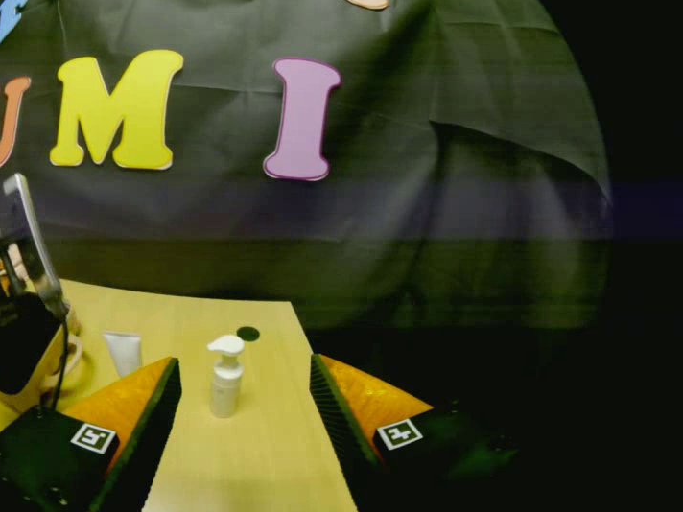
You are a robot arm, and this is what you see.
which one is more distant the point at (247, 321) or the point at (138, 318)
Answer in a sentence.
=> That's the point at (247, 321).
the point at (417, 186) vs the point at (251, 227), which is further away
Answer in a sentence.
=> My answer is the point at (417, 186).
Would you say the point at (300, 212) sits under 100 cm away from the camera? Reply YES or NO.
=> YES
How far is the point at (300, 212) to the point at (251, 227)? (in centimetres) Answer in a sentence.
=> They're about 13.2 cm apart.
